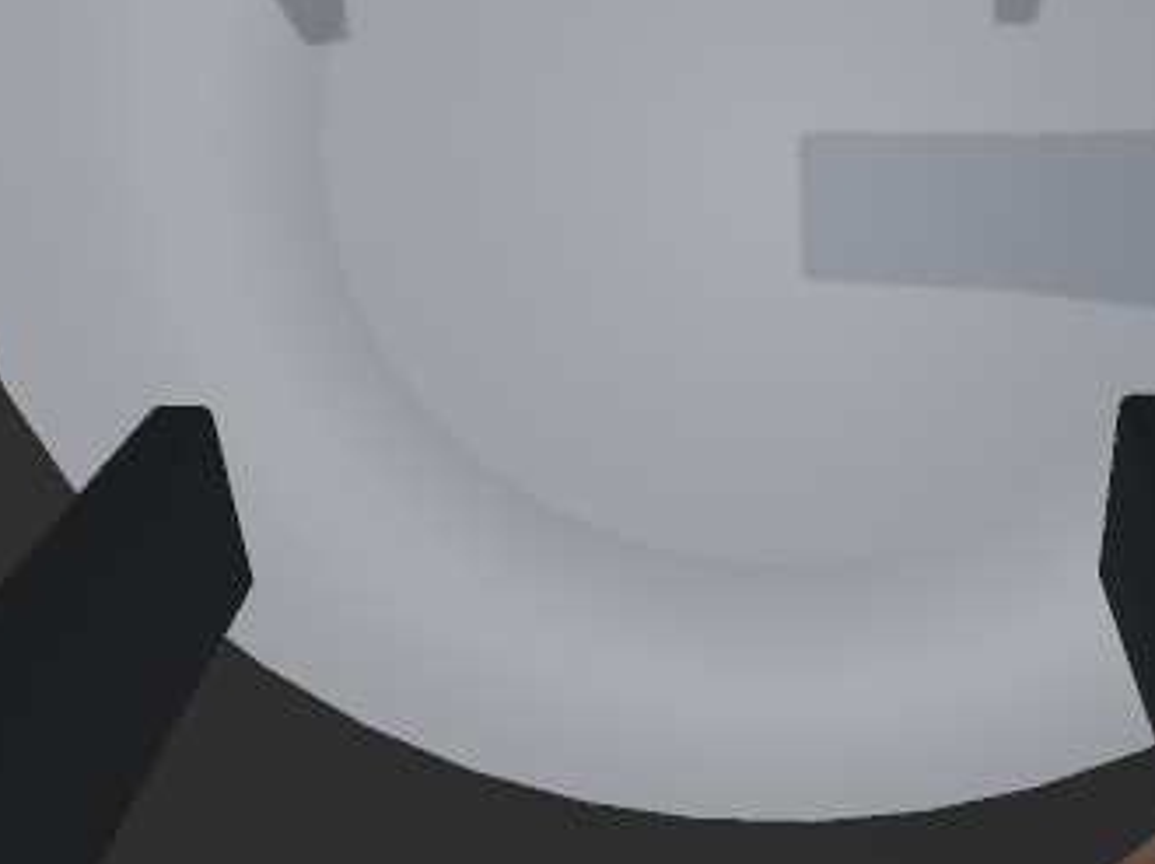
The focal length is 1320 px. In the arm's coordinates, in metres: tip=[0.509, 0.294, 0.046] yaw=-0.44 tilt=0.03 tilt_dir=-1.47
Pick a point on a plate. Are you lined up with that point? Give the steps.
Plate: at (785, 152)
Where the gripper would land: (696, 180)
Offset right in the image ≈ 0.013 m
Offset up in the image ≈ 0.004 m
Image right, in the arm's axes = (cos(yaw), sin(yaw)) = (cos(-0.44), sin(-0.44)) = (0.905, -0.426)
Image up, in the arm's axes = (-sin(yaw), cos(yaw)) = (0.426, 0.905)
Move = offset right * image right + offset up * image up = 0.013 * (0.905, -0.426) + 0.004 * (0.426, 0.905) = (0.013, -0.002) m
Goal = tip + move = (0.509, 0.294) + (0.013, -0.002) = (0.522, 0.292) m
Distance to move = sqrt(0.013^2 + (-0.002)^2) = 0.013 m
Lined up (within 0.02 m)? 0.013 < 0.02, so yes
